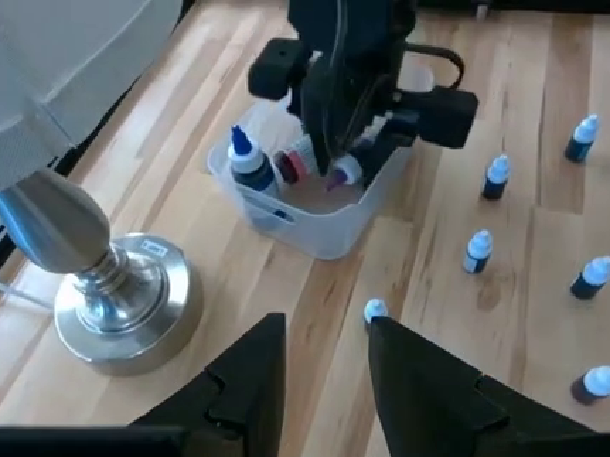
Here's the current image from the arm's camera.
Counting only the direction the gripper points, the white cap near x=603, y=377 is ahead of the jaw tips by 16 cm.
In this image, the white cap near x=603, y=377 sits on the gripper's right.
